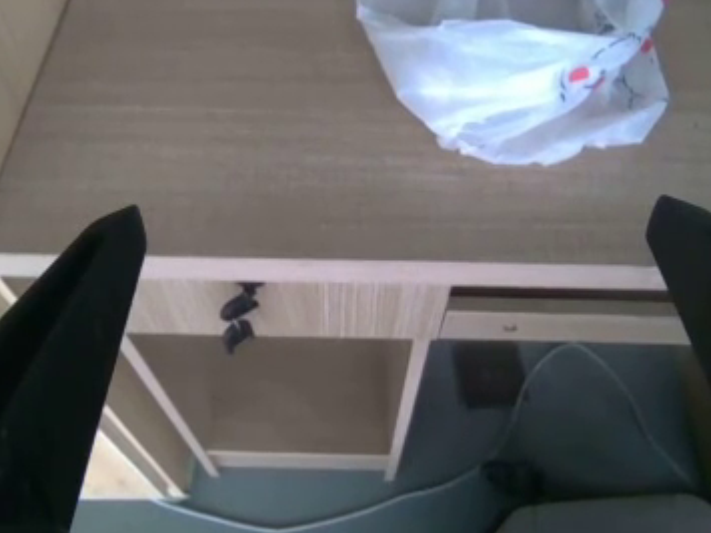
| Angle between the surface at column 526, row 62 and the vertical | 26° |
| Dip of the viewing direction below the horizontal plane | 58° |
